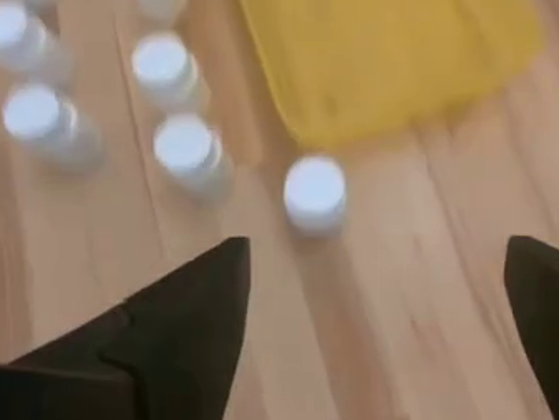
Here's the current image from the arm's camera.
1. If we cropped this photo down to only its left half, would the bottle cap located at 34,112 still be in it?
yes
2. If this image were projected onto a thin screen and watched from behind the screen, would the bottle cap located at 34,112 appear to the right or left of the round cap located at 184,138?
right
